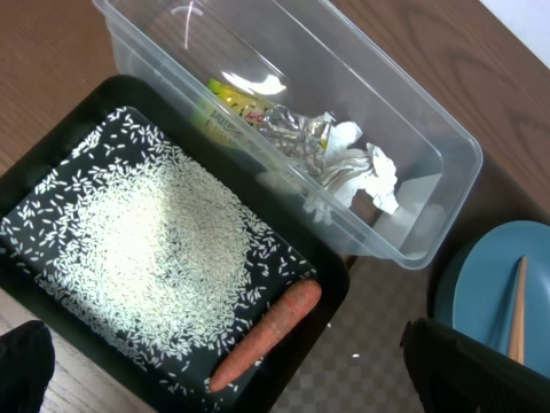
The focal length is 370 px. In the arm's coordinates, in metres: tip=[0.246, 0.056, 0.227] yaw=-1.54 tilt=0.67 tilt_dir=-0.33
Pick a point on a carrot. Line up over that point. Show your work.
Carrot: pixel (296, 303)
Going straight down, the gripper lands at: (150, 290)
Error right in the picture ~ 0.122 m
Error up in the picture ~ -0.010 m
Picture right, in the arm's axes = (cos(yaw), sin(yaw)) = (cos(-1.54), sin(-1.54)) = (0.031, -1.000)
Picture up, in the arm's axes = (-sin(yaw), cos(yaw)) = (1.000, 0.031)
Move = error right * picture right + error up * picture up = 0.122 * (0.031, -1.000) + (-0.010) * (1.000, 0.031) = (-0.006, -0.122) m
Target = tip + move = (0.246, 0.056) + (-0.006, -0.122) = (0.240, -0.066) m
Length of the move = sqrt((-0.006)**2 + (-0.122)**2) = 0.122 m
Lined up before the move (within 0.02 m)? 0.122 >= 0.02, so no
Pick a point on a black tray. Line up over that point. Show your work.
Black tray: pixel (123, 91)
Going straight down, the gripper lands at: (150, 290)
Error right in the picture ~ -0.031 m
Error up in the picture ~ 0.169 m
Picture right, in the arm's axes = (cos(yaw), sin(yaw)) = (cos(-1.54), sin(-1.54)) = (0.031, -1.000)
Picture up, in the arm's axes = (-sin(yaw), cos(yaw)) = (1.000, 0.031)
Move = error right * picture right + error up * picture up = -0.031 * (0.031, -1.000) + 0.169 * (1.000, 0.031) = (0.168, 0.036) m
Target = tip + move = (0.246, 0.056) + (0.168, 0.036) = (0.414, 0.092) m
Length of the move = sqrt(0.168**2 + 0.036**2) = 0.172 m
Lined up before the move (within 0.02 m)? 0.172 >= 0.02, so no
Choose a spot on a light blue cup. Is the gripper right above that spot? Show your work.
Light blue cup: pixel (477, 288)
Going straight down, the gripper lands at: (150, 290)
Error right in the picture ~ 0.343 m
Error up in the picture ~ 0.000 m
Picture right, in the arm's axes = (cos(yaw), sin(yaw)) = (cos(-1.54), sin(-1.54)) = (0.031, -1.000)
Picture up, in the arm's axes = (-sin(yaw), cos(yaw)) = (1.000, 0.031)
Move = error right * picture right + error up * picture up = 0.343 * (0.031, -1.000) + 0.000 * (1.000, 0.031) = (0.011, -0.343) m
Target = tip + move = (0.246, 0.056) + (0.011, -0.343) = (0.257, -0.287) m
Length of the move = sqrt(0.011**2 + (-0.343)**2) = 0.343 m
Lined up (within 0.02 m)? 0.343 >= 0.02, so no
